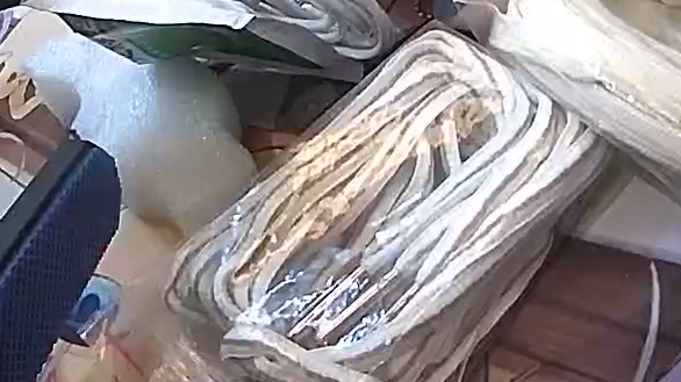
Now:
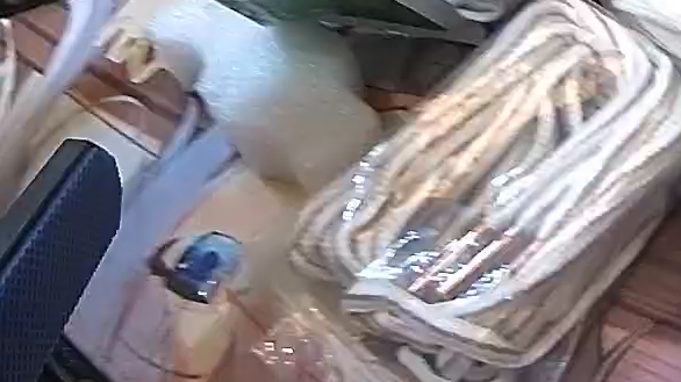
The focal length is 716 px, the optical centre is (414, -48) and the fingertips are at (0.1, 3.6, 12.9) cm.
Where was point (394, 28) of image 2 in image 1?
[271, 65]
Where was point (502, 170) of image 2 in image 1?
[379, 211]
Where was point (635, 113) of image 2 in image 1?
[514, 153]
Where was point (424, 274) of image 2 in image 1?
[302, 319]
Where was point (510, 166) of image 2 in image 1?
[388, 207]
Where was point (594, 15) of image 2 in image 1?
[472, 54]
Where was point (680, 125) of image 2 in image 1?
[561, 165]
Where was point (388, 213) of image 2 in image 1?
[264, 256]
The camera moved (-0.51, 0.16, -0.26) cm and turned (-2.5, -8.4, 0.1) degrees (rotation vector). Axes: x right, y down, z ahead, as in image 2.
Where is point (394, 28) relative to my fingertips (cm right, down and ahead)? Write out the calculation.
In image 1: (271, 65)
Lens distortion: too large to triangulate
Depth by eye ≈ 21.0 cm
Right of the camera = (x - centre x) × depth / focal length = (394 - 414) × 21.0 / 716 = -0.6 cm
Down from the camera = (y - centre y) × depth / focal length = (28 - (-48)) × 21.0 / 716 = 2.2 cm
From the fingertips = (right, down, depth) - fingertips = (-0.6, 2.2, 21.0) - (0.1, 3.6, 12.9) = (-0.7, -1.4, 8.1) cm
Between the fingers? no
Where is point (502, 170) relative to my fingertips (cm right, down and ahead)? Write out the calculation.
In image 1: (379, 211)
Lens distortion: too large to triangulate
Depth by eye ≈ 14.4 cm
Right of the camera ≈ 1.8 cm
Down from the camera ≈ 4.6 cm
From the fingertips = (right, down, depth) - fingertips = (1.8, 4.6, 14.4) - (0.1, 3.6, 12.9) = (1.7, 1.0, 1.5) cm
Between the fingers? maybe
